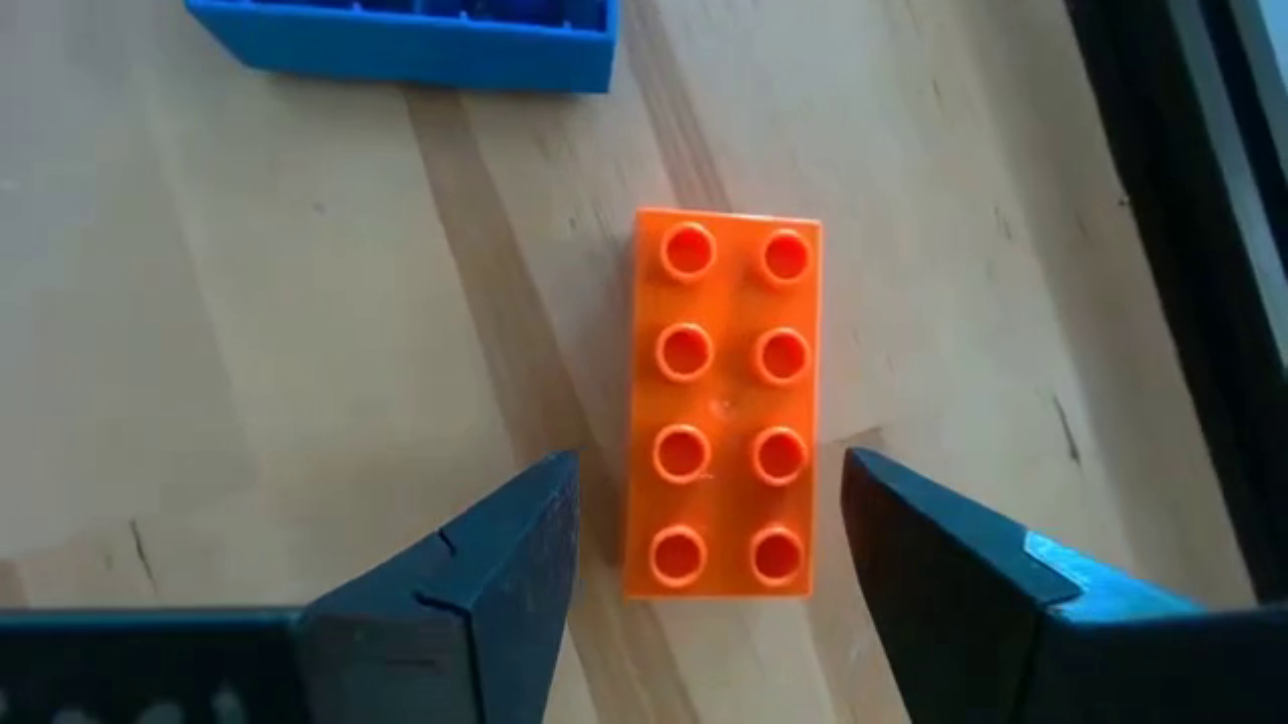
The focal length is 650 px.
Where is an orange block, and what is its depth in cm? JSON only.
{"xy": [729, 403], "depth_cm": 10.6}
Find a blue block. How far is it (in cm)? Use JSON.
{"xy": [403, 41], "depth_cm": 10.6}
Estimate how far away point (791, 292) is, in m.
0.11
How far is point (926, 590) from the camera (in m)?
0.08
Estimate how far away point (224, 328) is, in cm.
11.7
